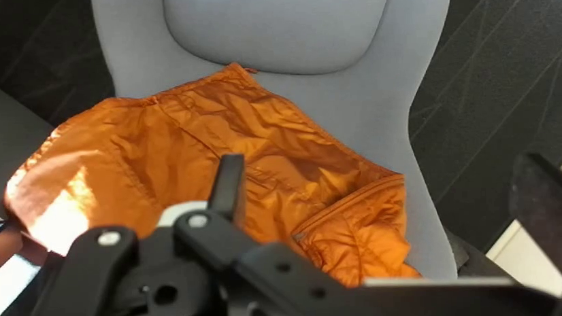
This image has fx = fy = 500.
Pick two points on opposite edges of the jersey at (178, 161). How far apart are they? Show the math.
Actual size ≈ 56.5 cm
Edge pixels: (39, 147), (404, 186)
Apparent size = sqrt((404 - 39)^2 + (186 - 147)^2) = 367 px
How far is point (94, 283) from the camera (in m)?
0.093
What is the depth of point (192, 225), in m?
0.113
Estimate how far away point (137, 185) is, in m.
0.717
